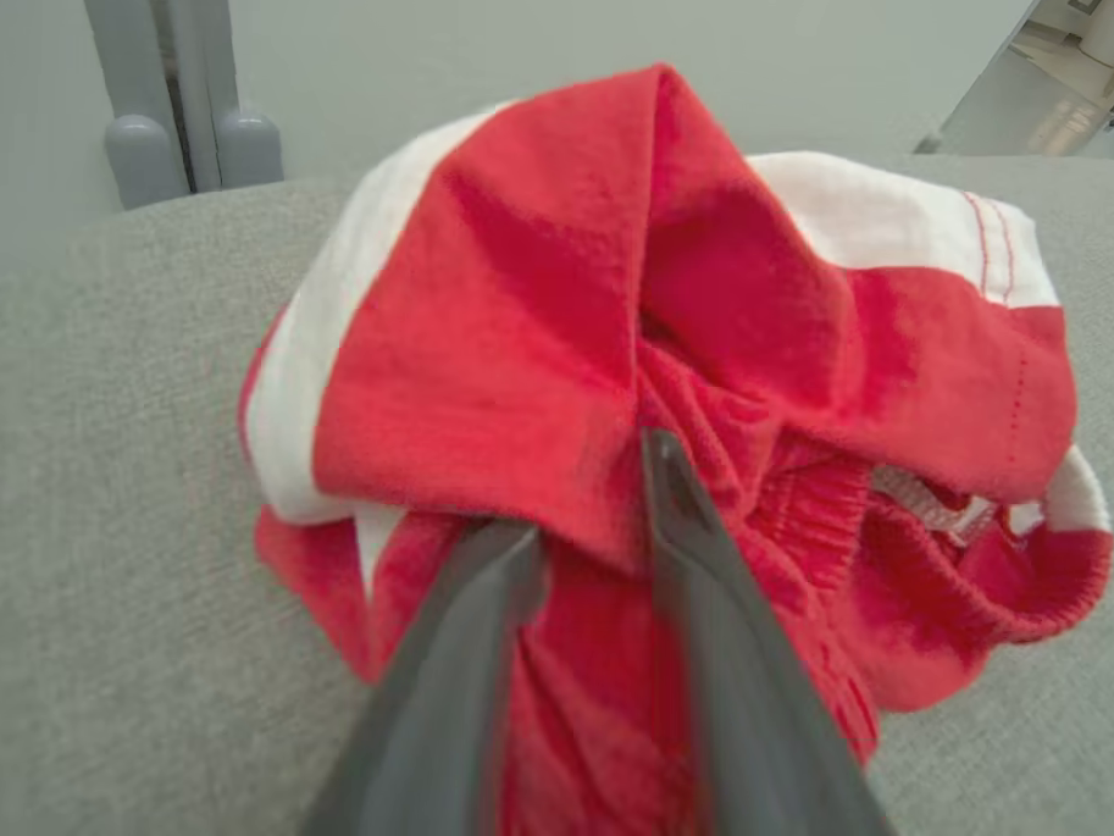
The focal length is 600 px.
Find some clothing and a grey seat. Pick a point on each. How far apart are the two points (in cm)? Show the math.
Clothing: at (587, 282), depth ≈ 9.4 cm
Grey seat: at (126, 687), depth ≈ 11.1 cm
Gap across the image ≈ 11.4 cm
Depth gap = 11.1 − 9.4 = 1.7 cm
Total distance = √(gap across the image² + depth gap²) = √(11.4² + 1.7²) = 11.5 cm
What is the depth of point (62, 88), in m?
0.363
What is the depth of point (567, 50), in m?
0.514
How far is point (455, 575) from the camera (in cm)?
7.4
